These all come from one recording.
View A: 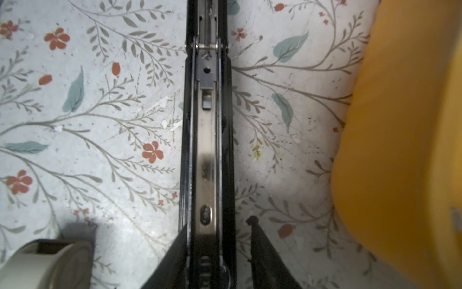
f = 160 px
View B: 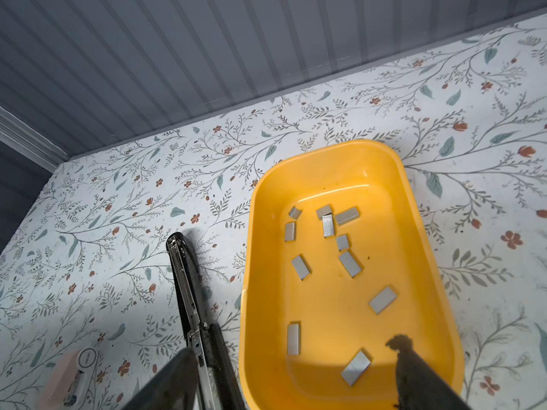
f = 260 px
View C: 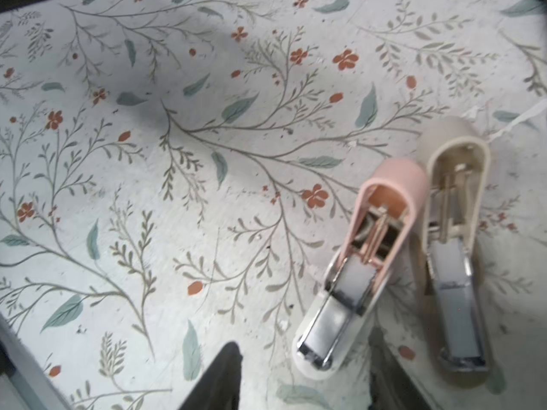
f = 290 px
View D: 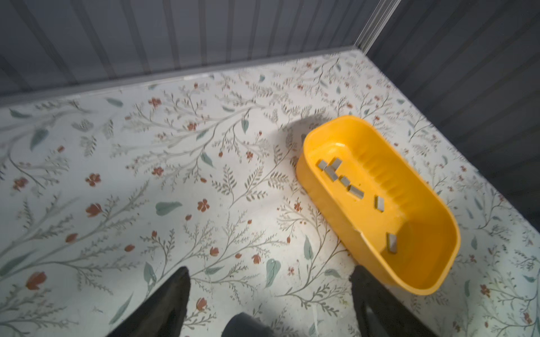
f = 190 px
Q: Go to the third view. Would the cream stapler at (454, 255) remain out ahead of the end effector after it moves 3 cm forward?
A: yes
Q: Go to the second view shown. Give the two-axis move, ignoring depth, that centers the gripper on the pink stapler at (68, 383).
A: 27.1 cm to the left and 21.8 cm down should do it.
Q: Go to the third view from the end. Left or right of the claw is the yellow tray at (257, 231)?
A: Left, no doubt.
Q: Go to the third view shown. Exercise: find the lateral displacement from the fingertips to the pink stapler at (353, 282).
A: 2.6 cm to the right or so.
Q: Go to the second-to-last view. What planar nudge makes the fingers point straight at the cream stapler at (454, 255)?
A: Needs 7.1 cm to the right and 0.3 cm up to point at the cream stapler at (454, 255).
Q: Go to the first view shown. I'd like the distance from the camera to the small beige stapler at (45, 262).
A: Looks like 8.0 cm.
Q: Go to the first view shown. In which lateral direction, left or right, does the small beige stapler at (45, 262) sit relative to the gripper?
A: The answer is left.
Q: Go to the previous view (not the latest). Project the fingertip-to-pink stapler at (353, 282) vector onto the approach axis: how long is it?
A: The pink stapler at (353, 282) is 4.8 cm ahead.
